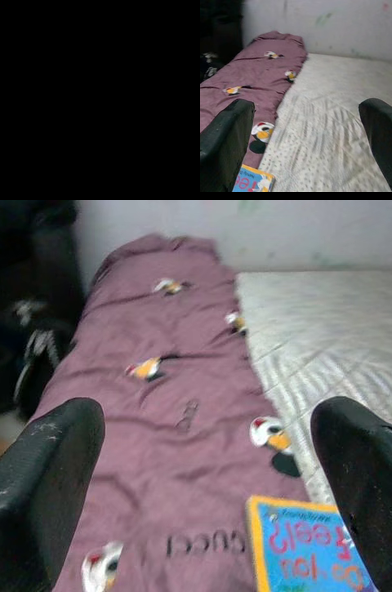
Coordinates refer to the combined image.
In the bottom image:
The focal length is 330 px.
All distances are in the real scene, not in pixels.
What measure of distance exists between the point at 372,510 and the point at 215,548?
34.1cm

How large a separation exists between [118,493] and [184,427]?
16.1 cm

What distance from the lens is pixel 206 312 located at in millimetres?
947

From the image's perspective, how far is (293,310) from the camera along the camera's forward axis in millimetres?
1032

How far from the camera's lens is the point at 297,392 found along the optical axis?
69.9cm

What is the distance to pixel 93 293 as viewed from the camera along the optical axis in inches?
43.04

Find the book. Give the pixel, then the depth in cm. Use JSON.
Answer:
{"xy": [309, 551], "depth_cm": 40.5}

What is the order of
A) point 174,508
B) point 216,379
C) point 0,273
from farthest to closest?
1. point 0,273
2. point 216,379
3. point 174,508

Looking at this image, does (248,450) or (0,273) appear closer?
(248,450)

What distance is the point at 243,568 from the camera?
37.2 centimetres

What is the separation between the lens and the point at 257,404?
2.069ft

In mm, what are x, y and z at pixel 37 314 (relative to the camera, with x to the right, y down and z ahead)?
(-523, -268, 1080)

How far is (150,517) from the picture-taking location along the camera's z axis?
423mm

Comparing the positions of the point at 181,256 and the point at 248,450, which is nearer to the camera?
the point at 248,450

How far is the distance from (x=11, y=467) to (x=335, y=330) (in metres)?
0.980

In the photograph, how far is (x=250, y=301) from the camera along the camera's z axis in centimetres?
110.3

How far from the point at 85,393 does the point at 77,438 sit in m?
0.633

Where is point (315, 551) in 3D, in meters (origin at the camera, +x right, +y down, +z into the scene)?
(0.145, 0.189, 0.406)
